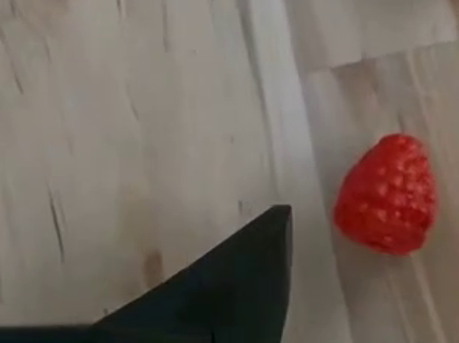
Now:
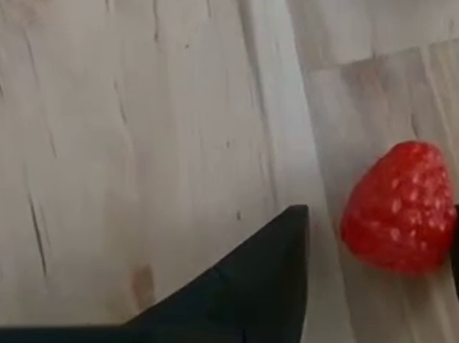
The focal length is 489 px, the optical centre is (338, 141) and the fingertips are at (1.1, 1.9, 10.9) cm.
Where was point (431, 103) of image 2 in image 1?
[415, 100]
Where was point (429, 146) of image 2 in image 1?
[413, 138]
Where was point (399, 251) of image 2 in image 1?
[386, 230]
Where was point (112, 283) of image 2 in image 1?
[124, 268]
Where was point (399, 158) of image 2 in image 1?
[386, 149]
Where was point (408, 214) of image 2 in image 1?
[393, 198]
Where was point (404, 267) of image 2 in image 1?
[390, 243]
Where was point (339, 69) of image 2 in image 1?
[332, 71]
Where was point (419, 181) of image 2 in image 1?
[403, 169]
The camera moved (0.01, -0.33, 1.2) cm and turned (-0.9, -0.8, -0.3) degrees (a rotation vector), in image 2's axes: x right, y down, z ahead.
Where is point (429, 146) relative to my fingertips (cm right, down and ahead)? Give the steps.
In image 1: (413, 138)
Lens distortion: small
Without the rotation = (413, 138) rotated by (0.9, 0.8, 0.3) degrees = (420, 131)
Disparity in y = 131 - 146 = -15 px
Pixels from centre = 131 - 141 = -10 px
Depth = (focal length * move down - pixels from centre * move ahead) / disparity = (489 * (-0.33) - (-10) * 1.2) / (-15) = (-161.37 - (-12)) / (-15) = -149.37 / (-15) = 10.0 cm
Right of the camera = (x - centre x) * depth / focal length = (429 - 338) * 10.0 / 489 = 1.9 cm
Down from the camera = (y - centre y) * depth / focal length = (146 - 141) * 10.0 / 489 = 0.1 cm
Offset = (right, down, depth) - fingertips = (1.9, 0.1, 10.0) - (1.1, 1.9, 10.9) = (0.8, -1.8, -0.9) cm
If I closed now, would that point be between the fingertips? no
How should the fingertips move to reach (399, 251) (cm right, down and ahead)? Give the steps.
In image 1: (386, 230)
Lens distortion: small
Without the rotation = (386, 230) rotated by (0.9, 0.8, 0.3) degrees = (392, 222)
Disparity in y = 222 - 251 = -29 px
Pixels from centre = 222 - 141 = 81 px
Depth = (focal length * move down - pixels from centre * move ahead) / disparity = (489 * (-0.33) - 81 * 1.2) / (-29) = (-161.37 - 97.2) / (-29) = -258.57 / (-29) = 8.9 cm
Right of the camera = (x - centre x) * depth / focal length = (399 - 338) * 8.9 / 489 = 1.1 cm
Down from the camera = (y - centre y) * depth / focal length = (251 - 141) * 8.9 / 489 = 2.0 cm
Offset = (right, down, depth) - fingertips = (1.1, 2.0, 8.9) - (1.1, 1.9, 10.9) = (0.0, 0.1, -2.0) cm
If I closed now, would that point be between the fingertips? yes
